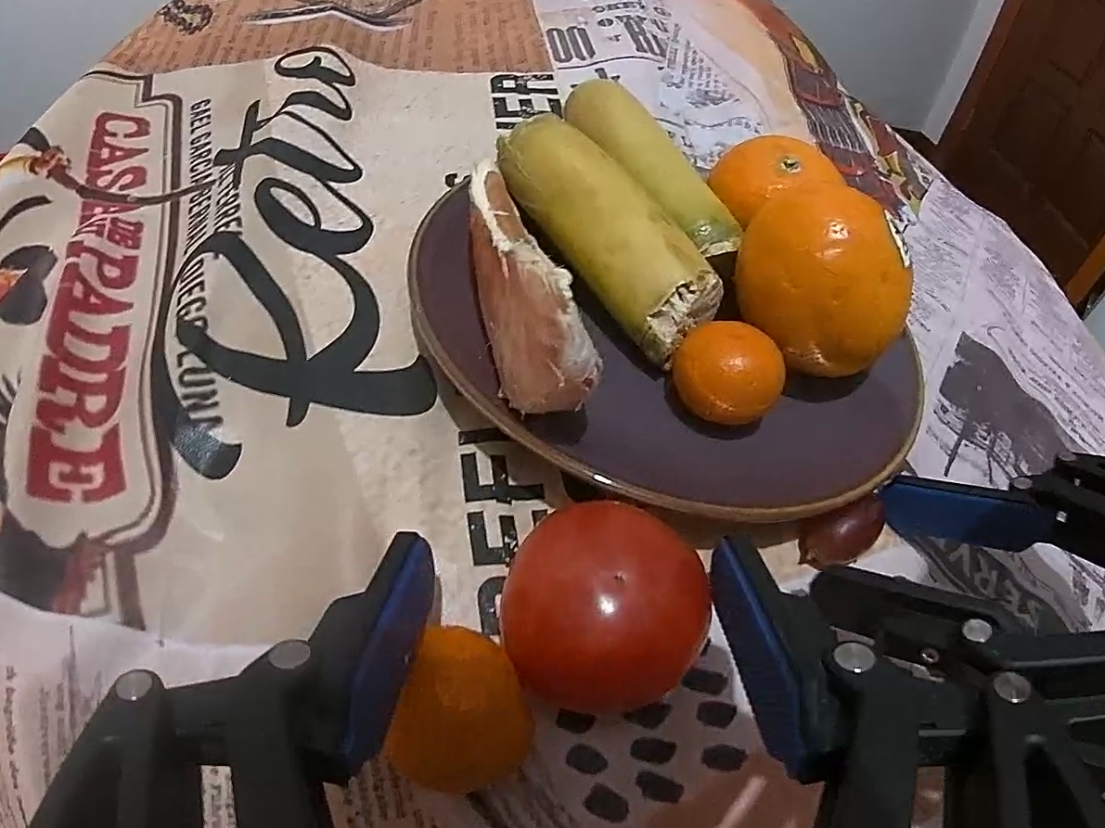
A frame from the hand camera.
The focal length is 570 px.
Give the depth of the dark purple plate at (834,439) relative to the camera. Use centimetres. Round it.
18 centimetres
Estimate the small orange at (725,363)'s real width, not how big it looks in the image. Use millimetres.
33 millimetres
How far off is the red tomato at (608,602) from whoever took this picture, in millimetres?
103 millimetres
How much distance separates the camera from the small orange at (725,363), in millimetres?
161 millimetres
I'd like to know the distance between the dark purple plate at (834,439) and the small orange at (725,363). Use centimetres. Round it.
5 centimetres
